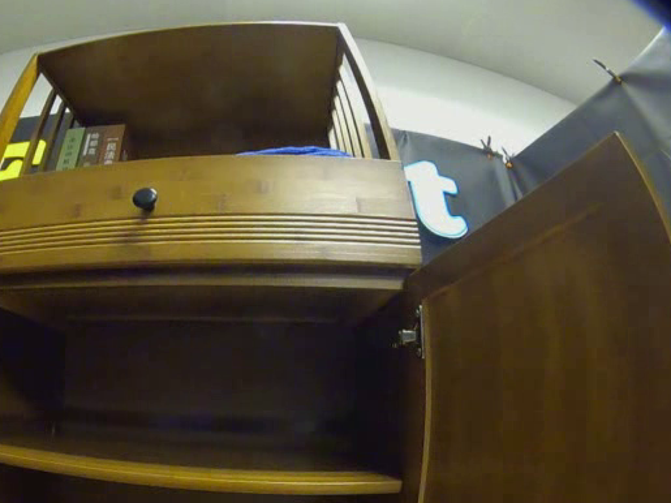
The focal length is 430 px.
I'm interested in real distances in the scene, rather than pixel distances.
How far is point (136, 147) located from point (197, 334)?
0.526 meters

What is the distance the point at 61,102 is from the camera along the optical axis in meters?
0.725

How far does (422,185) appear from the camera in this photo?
1.231 metres

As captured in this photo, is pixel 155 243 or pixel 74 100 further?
pixel 74 100

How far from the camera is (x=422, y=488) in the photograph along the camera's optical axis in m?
0.319

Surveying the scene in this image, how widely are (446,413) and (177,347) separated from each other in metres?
0.564

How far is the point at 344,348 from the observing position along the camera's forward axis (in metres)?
0.790

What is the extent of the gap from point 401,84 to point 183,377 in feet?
5.523

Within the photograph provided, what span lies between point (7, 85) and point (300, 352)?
183.8 cm

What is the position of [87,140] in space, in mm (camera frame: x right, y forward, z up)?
(-470, 726, 289)

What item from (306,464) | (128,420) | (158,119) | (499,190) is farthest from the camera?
(499,190)

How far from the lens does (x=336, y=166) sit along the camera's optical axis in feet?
1.586

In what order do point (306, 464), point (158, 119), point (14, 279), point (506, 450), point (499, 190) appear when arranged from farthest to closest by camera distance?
1. point (499, 190)
2. point (158, 119)
3. point (306, 464)
4. point (14, 279)
5. point (506, 450)

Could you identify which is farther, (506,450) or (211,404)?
(211,404)

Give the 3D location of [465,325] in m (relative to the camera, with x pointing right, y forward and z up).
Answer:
(0.107, 0.322, -0.059)

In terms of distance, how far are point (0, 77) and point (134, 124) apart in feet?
4.332

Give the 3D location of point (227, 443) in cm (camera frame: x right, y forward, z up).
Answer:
(-17.2, 62.5, -37.1)

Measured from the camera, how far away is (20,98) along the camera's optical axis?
1.801ft

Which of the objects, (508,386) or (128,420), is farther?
(128,420)

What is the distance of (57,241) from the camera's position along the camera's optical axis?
1.253ft

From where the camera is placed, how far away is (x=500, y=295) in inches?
11.13

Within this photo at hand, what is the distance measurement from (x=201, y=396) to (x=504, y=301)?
1.990 ft

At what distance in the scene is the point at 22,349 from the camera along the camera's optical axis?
1.723 ft
